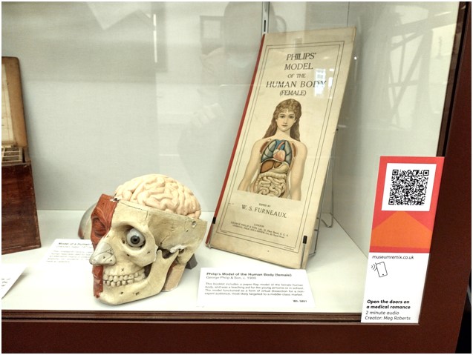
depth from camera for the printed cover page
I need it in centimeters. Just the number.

76.9

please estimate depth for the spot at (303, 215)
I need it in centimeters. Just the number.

74.9

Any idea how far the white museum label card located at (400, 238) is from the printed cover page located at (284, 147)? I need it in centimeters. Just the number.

24.5

